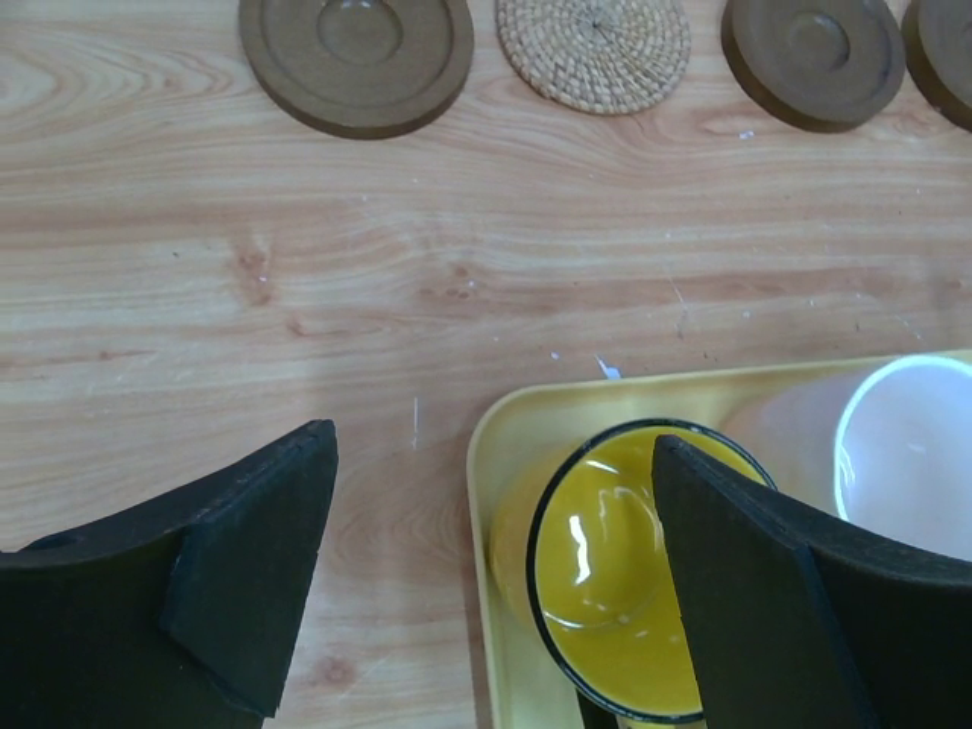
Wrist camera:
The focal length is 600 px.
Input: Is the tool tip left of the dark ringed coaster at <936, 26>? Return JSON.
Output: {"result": true}
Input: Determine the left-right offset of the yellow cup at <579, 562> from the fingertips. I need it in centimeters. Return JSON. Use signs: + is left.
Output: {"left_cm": -3.6}
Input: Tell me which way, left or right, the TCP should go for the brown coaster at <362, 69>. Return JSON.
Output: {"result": "left"}
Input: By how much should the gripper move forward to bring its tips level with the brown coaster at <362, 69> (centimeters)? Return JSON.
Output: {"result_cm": 20.5}
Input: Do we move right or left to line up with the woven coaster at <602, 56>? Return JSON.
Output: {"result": "right"}
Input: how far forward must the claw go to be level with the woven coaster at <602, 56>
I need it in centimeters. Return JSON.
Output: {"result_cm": 24.3}
